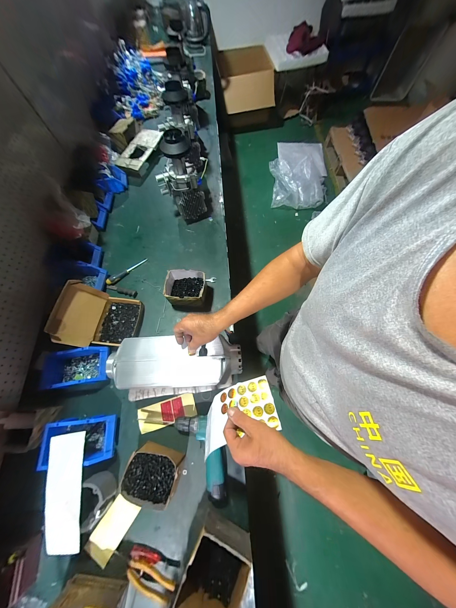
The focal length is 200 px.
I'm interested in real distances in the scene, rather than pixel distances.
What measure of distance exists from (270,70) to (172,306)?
8.441ft

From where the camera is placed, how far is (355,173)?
6.087 ft

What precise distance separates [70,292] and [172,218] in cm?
57.2

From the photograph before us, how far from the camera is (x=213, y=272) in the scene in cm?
84.0

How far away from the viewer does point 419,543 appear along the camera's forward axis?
23.2 cm

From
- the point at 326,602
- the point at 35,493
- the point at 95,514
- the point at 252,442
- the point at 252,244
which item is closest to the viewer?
the point at 252,442

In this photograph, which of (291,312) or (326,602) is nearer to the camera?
(291,312)

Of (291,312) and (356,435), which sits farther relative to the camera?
(291,312)

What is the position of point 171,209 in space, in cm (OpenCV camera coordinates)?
(-29.3, -48.8, 101.3)

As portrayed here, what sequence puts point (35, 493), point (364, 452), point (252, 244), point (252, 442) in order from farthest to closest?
point (252, 244) > point (35, 493) > point (252, 442) > point (364, 452)

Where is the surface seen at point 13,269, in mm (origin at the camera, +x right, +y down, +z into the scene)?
(-755, -122, 689)

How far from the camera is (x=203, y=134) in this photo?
120.4cm

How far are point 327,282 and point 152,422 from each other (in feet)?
2.20

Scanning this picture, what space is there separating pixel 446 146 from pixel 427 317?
0.14 m

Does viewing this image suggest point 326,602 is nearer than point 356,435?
No

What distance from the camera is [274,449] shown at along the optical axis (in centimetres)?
32.3

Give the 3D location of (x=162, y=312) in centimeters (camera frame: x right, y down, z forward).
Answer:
(-26.0, 3.4, 78.0)

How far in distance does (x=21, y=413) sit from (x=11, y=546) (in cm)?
31.6

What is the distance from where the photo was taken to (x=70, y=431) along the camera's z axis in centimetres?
58.3

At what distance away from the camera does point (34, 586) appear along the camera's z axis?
507mm

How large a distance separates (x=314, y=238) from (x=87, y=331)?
0.76 metres

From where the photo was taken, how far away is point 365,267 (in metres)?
0.22

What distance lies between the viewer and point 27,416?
60.5 cm
